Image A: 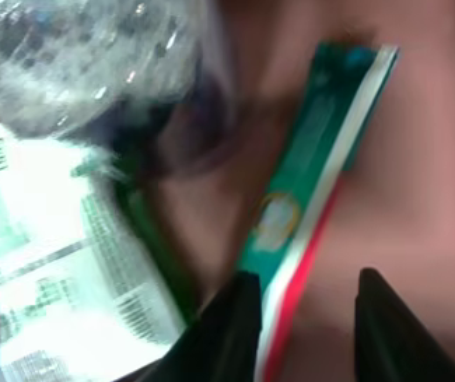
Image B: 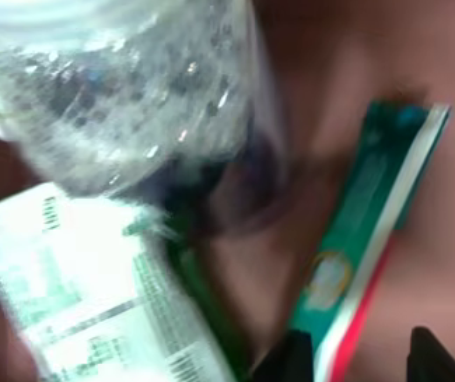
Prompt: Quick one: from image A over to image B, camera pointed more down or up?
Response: up

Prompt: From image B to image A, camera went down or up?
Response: down

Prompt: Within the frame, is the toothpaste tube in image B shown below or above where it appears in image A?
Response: below

